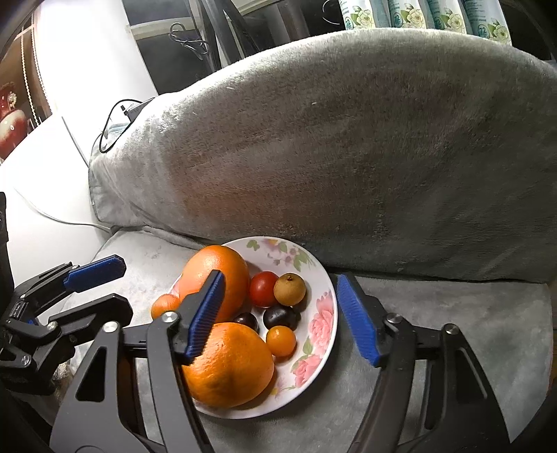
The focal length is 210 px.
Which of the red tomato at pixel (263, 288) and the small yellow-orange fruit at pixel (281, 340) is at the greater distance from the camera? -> The red tomato is the more distant one.
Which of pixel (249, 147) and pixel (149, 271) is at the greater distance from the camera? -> Pixel (149, 271).
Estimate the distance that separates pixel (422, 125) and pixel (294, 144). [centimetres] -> My estimate is 8.0 centimetres.
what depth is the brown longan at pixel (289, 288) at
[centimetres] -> Somewhere near 16.2 centimetres.
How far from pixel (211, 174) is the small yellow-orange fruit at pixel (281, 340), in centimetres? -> approx 14.5 centimetres
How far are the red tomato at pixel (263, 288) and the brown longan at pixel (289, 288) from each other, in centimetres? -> Around 2.9 centimetres.
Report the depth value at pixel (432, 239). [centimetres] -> Roughly 13.3 centimetres.
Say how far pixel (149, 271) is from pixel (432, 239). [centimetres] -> Roughly 37.0 centimetres.
